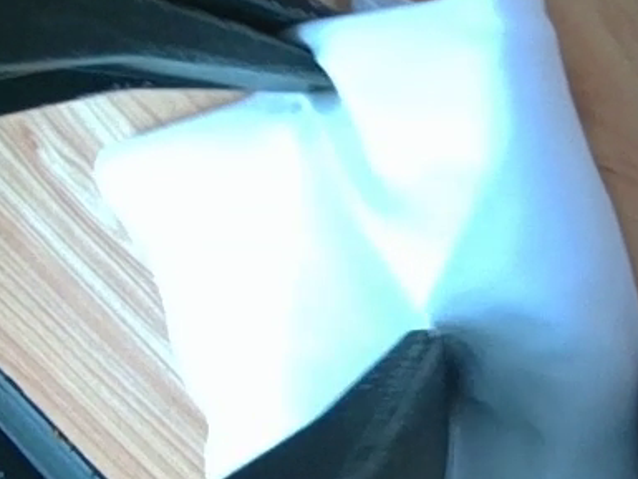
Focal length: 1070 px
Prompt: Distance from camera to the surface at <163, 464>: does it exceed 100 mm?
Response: Yes

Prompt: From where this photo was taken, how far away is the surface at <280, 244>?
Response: About 17.0 cm.

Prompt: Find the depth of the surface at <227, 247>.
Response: 18.0 cm.

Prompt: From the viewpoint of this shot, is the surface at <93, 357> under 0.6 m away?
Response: Yes

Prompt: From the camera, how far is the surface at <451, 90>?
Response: Looks like 13.6 cm.

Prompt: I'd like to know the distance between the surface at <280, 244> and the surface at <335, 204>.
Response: Best guess: 1.6 cm.

